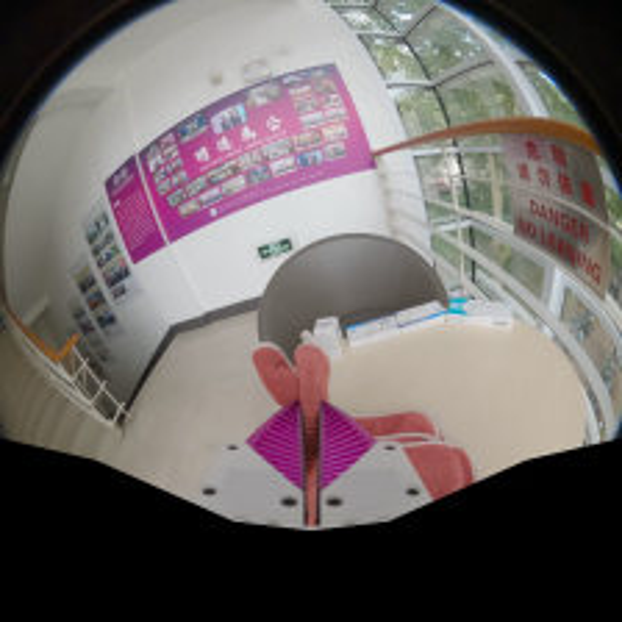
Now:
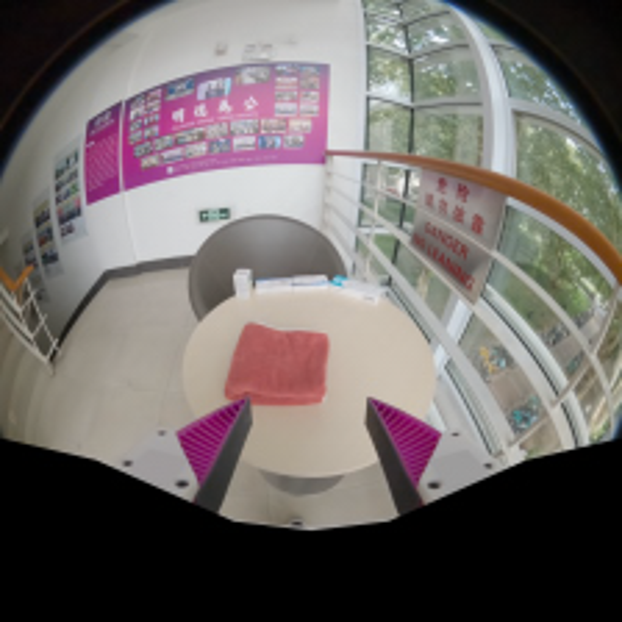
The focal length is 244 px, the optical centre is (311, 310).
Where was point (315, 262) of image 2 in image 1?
[404, 279]
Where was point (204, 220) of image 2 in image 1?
[265, 256]
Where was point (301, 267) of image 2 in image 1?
[389, 289]
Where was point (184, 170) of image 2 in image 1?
[229, 209]
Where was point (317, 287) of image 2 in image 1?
[432, 321]
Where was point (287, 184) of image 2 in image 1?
[343, 198]
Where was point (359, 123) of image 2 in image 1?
[392, 114]
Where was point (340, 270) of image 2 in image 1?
[437, 284]
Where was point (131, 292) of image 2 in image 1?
[204, 344]
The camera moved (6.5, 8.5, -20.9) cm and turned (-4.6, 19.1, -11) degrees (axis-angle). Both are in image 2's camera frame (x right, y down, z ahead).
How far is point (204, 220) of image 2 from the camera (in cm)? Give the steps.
Same point in image 1: (265, 256)
Lens distortion: too large to triangulate
Depth ≈ 225.1 cm
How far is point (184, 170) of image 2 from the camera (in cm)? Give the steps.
Same point in image 1: (229, 209)
Lens distortion: too large to triangulate
Depth ≈ 187.3 cm
